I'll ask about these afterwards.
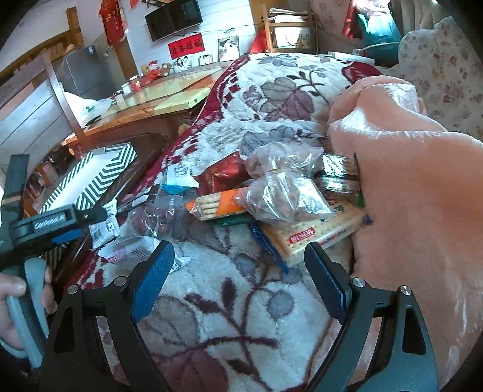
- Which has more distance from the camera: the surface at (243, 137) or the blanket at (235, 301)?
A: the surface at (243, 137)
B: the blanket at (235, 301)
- A
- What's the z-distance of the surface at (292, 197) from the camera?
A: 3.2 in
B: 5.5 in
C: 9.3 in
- B
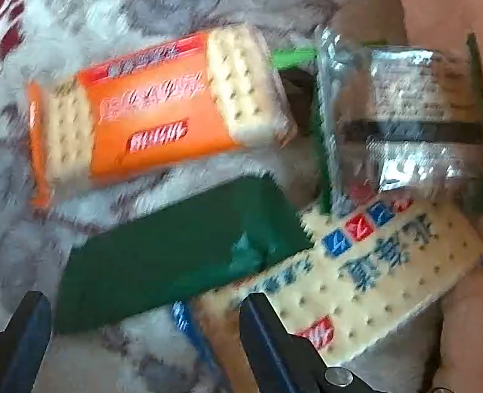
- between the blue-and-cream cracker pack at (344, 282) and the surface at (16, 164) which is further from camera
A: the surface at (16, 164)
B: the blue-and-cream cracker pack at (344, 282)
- A
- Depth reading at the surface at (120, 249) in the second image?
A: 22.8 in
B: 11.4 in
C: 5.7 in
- C
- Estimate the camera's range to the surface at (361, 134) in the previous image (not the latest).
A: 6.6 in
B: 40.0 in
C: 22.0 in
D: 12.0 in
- A
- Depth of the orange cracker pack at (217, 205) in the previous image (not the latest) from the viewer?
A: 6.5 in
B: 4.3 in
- A
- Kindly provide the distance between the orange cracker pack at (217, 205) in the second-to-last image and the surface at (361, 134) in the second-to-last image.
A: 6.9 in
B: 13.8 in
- A
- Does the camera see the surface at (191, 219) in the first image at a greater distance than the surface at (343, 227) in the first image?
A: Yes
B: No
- A
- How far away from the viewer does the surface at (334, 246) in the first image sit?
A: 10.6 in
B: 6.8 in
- B
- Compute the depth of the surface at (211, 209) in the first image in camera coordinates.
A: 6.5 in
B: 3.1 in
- A
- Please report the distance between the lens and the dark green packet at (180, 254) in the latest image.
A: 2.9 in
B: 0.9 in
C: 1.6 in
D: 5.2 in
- D
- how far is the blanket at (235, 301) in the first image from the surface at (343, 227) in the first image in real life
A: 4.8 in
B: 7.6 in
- A
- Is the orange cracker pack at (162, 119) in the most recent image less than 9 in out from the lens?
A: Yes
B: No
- A
